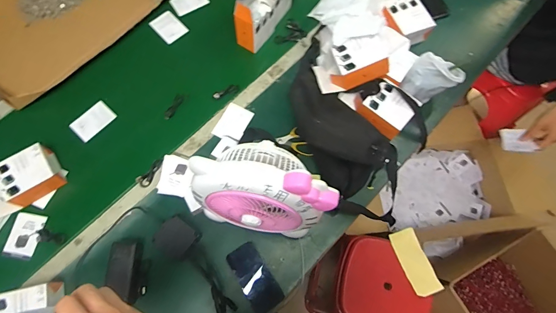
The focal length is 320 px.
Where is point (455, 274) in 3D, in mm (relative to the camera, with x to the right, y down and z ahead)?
(590, 392, 1089)

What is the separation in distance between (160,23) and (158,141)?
364mm

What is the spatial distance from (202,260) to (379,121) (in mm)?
540

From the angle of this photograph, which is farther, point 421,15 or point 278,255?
point 421,15

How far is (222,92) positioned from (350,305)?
726 millimetres

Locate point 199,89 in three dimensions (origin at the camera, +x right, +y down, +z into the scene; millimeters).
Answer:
(-211, -181, 848)

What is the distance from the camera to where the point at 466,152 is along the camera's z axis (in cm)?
143.5

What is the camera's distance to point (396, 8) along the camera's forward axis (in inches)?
35.10

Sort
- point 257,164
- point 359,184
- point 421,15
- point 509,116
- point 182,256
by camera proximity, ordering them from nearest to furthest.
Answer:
point 257,164 → point 182,256 → point 359,184 → point 421,15 → point 509,116

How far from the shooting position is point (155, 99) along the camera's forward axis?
834mm

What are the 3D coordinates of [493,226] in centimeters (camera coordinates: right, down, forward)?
(75.7, 24.6, 115.7)

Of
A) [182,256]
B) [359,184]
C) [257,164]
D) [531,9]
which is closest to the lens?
[257,164]

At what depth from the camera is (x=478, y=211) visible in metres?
1.388

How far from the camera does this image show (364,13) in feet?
2.844

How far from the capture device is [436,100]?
84.8cm

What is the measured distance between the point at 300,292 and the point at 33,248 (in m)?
0.996

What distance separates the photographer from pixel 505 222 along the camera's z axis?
1.145 meters

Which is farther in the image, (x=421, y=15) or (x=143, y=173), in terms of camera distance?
(x=421, y=15)

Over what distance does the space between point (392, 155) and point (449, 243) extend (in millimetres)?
847

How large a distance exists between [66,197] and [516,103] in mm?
1576

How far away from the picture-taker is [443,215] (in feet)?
4.495

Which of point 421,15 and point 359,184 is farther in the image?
point 421,15

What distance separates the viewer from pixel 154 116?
82.5 cm
